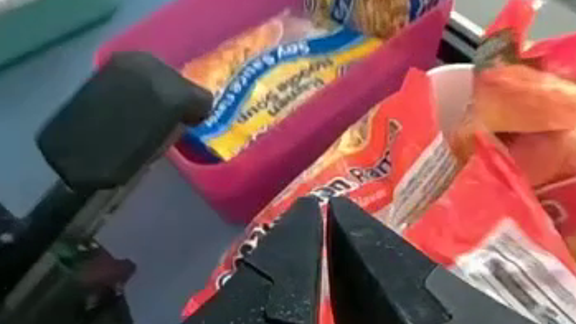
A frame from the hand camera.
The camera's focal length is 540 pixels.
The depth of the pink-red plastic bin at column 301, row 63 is 0.323 meters.
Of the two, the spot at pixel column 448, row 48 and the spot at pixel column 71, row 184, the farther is the spot at pixel column 448, row 48.
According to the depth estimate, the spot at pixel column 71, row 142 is 0.146 meters from the camera.
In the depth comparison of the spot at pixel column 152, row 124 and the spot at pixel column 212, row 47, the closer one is the spot at pixel column 152, row 124.
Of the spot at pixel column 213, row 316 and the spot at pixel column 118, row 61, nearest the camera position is the spot at pixel column 213, row 316.
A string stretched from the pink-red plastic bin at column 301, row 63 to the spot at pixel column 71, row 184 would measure 0.200 meters.
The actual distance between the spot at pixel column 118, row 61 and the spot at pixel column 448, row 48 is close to 0.260 meters.
